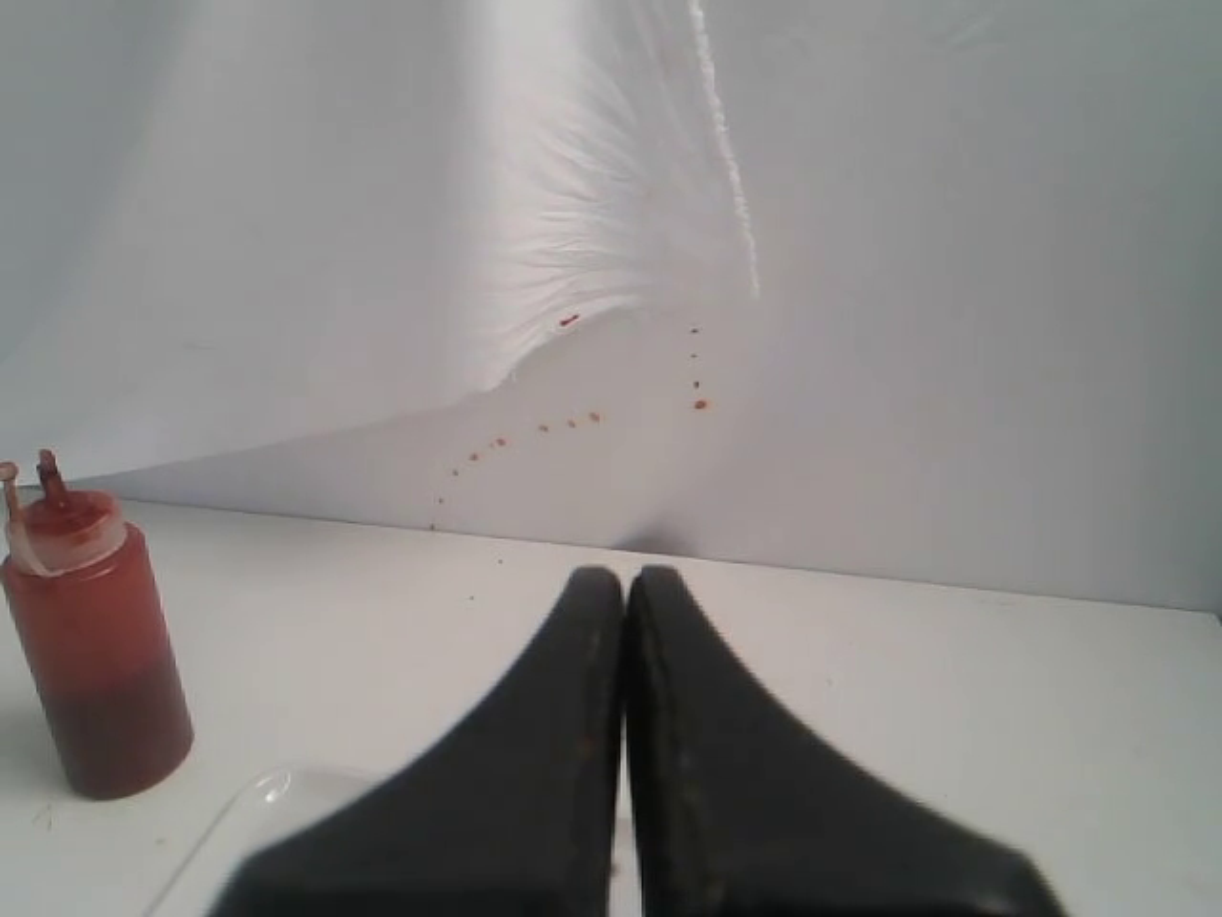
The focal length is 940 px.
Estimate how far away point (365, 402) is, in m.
0.700
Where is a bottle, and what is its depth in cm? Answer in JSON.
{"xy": [73, 572], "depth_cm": 50.2}
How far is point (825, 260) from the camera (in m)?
0.639
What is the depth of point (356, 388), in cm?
69.7
